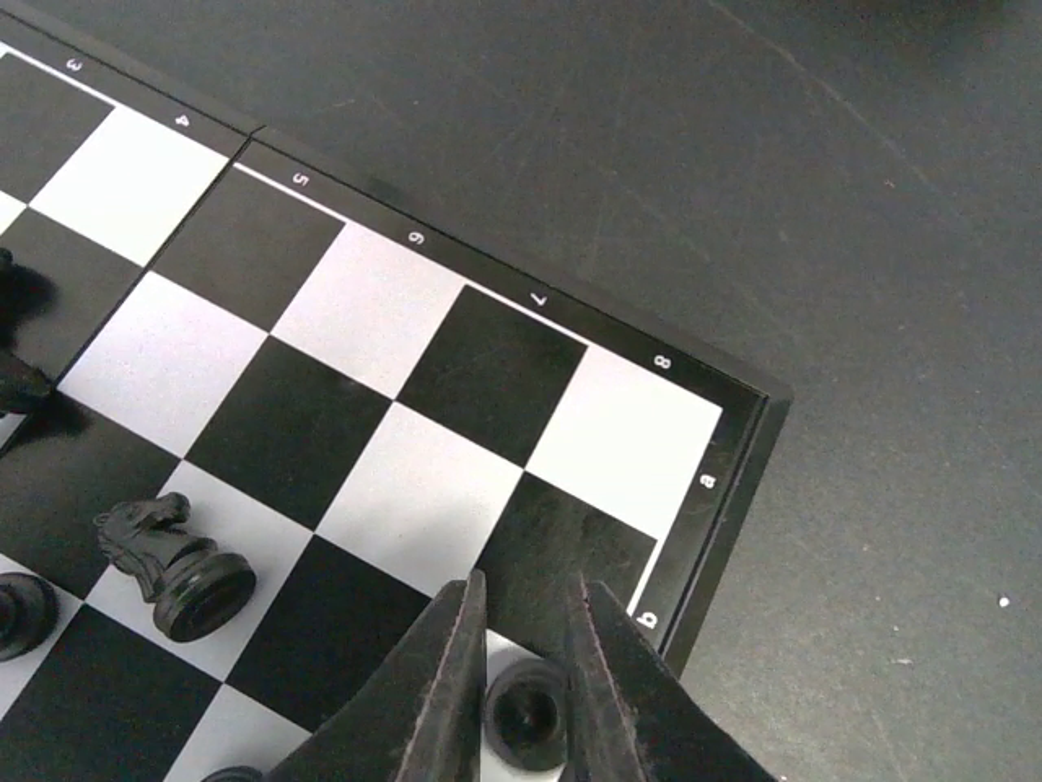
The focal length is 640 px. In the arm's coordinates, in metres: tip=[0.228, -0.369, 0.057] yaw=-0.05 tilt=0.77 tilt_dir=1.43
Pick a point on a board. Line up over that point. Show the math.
Board: pixel (385, 411)
Spot straight below the gripper: (515, 614)
Error right in the image ≈ -0.028 m
Error up in the image ≈ 0.041 m
Image right, in the arm's axes = (cos(yaw), sin(yaw)) = (cos(-0.05), sin(-0.05)) = (0.999, -0.050)
Image up, in the arm's axes = (-sin(yaw), cos(yaw)) = (0.050, 0.999)
Move = error right * image right + error up * image up = -0.028 * (0.999, -0.050) + 0.041 * (0.050, 0.999) = (-0.026, 0.042) m
Goal = tip + move = (0.228, -0.369) + (-0.026, 0.042) = (0.202, -0.327) m
Length of the move = sqrt((-0.026)^2 + 0.042^2) = 0.049 m
Already lined up (within 0.02 m)? 0.049 >= 0.02, so no
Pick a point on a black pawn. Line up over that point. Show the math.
Black pawn: pixel (26, 595)
Spot straight below the gripper: (515, 614)
Error right in the image ≈ -0.090 m
Error up in the image ≈ 0.002 m
Image right, in the arm's axes = (cos(yaw), sin(yaw)) = (cos(-0.05), sin(-0.05)) = (0.999, -0.050)
Image up, in the arm's axes = (-sin(yaw), cos(yaw)) = (0.050, 0.999)
Move = error right * image right + error up * image up = -0.090 * (0.999, -0.050) + 0.002 * (0.050, 0.999) = (-0.090, 0.006) m
Goal = tip + move = (0.228, -0.369) + (-0.090, 0.006) = (0.138, -0.363) m
Length of the move = sqrt((-0.090)^2 + 0.006^2) = 0.090 m
Already lined up (within 0.02 m)? 0.090 >= 0.02, so no
